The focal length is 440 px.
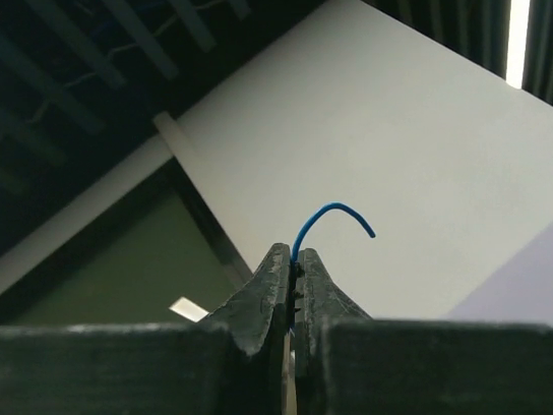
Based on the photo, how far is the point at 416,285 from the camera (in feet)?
3.085

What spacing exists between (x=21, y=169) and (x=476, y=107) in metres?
1.158

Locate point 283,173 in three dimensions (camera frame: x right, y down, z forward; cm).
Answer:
(2.1, -9.7, 124.5)

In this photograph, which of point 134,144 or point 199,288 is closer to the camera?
point 199,288

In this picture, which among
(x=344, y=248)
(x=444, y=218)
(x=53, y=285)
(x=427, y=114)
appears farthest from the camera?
(x=53, y=285)

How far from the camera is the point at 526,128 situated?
1.002 meters

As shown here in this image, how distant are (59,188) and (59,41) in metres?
0.399

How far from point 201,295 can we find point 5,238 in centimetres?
54.5

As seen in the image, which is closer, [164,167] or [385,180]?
[385,180]

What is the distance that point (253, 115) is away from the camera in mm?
1398

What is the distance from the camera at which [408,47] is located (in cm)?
127.9

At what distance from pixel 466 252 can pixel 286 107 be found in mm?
705

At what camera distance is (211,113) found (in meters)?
1.475

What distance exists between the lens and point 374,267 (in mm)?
1002

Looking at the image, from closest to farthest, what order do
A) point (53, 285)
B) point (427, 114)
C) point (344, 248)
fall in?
point (344, 248)
point (427, 114)
point (53, 285)

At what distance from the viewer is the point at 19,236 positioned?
122.1 centimetres

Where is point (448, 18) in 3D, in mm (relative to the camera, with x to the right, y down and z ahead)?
(699, -764, 1725)

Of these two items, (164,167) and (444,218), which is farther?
(164,167)

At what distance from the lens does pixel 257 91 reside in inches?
56.90

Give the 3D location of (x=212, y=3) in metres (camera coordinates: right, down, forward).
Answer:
(-0.170, -0.552, 1.187)

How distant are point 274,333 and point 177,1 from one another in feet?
3.924

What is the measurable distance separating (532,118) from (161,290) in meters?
1.036

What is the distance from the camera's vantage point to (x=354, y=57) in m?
1.350
